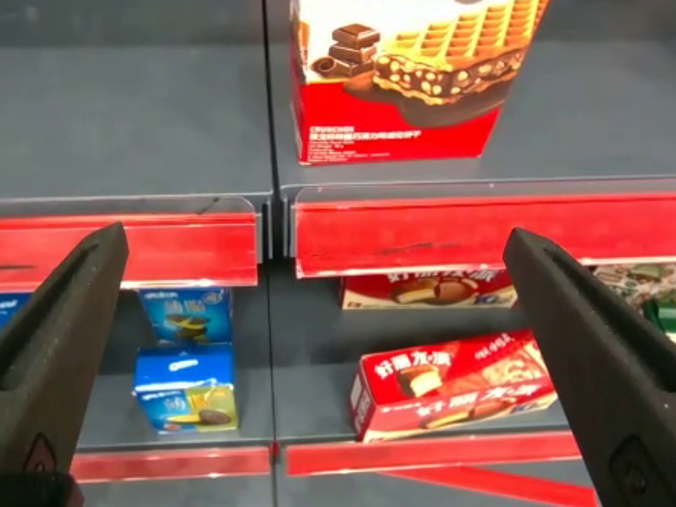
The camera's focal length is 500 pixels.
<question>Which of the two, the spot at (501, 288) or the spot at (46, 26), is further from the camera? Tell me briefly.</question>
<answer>The spot at (501, 288) lies farther out.</answer>
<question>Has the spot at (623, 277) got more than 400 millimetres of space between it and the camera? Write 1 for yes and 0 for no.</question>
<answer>1</answer>
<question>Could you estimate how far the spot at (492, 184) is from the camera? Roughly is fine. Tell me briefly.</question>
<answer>253 millimetres, roughly.</answer>
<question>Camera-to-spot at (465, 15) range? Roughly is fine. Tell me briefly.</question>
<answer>Roughly 201 millimetres from the viewpoint.</answer>
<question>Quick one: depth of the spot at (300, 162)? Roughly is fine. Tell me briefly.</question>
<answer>Approximately 248 millimetres.</answer>
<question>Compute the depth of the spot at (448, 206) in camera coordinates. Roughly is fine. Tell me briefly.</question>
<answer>248 millimetres, roughly.</answer>
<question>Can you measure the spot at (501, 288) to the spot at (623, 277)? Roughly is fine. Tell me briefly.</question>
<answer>Roughly 129 millimetres in a straight line.</answer>
